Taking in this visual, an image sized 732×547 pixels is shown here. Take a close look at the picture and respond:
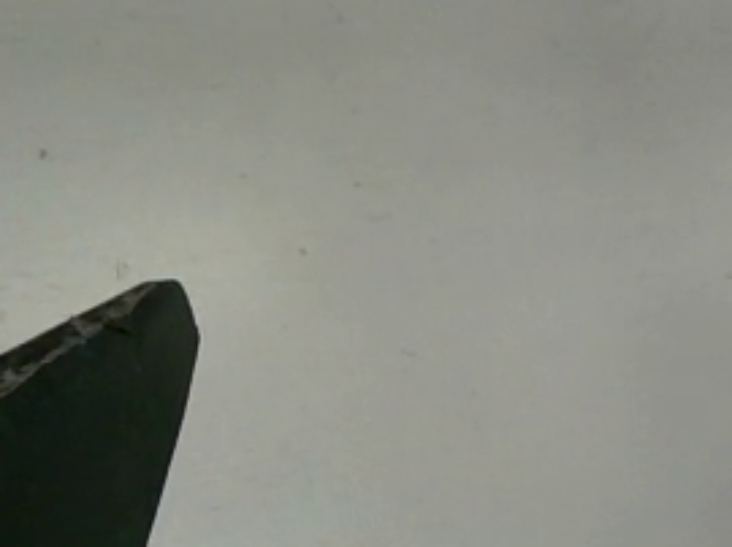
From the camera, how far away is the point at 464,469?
413mm

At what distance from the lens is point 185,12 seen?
39.5 centimetres

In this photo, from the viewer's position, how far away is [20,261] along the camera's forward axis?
1.144 ft

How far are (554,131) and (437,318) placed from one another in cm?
11.3

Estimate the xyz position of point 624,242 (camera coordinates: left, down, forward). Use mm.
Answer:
(-120, -14, 483)

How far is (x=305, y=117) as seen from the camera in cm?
41.1

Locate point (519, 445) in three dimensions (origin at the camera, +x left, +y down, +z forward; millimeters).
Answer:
(-62, 69, 428)

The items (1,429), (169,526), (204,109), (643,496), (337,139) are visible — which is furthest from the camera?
(643,496)

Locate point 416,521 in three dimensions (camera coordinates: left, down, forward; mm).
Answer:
(-19, 90, 398)

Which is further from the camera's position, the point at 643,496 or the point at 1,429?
the point at 643,496

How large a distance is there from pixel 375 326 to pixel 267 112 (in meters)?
0.090

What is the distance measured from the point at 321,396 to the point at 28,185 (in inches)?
4.79

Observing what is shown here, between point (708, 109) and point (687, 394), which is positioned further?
point (708, 109)

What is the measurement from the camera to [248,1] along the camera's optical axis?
16.11 inches

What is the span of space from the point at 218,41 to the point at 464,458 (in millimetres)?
183

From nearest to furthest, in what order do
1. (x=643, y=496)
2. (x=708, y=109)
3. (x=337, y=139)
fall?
(x=337, y=139) < (x=643, y=496) < (x=708, y=109)

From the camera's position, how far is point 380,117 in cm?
42.8

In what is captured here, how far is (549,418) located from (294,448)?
0.379 feet

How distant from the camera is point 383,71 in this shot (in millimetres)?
434

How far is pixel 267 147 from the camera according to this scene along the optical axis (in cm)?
40.0

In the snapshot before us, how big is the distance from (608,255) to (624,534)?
0.122 meters

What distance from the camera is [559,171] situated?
472mm

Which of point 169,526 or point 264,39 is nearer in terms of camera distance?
point 169,526
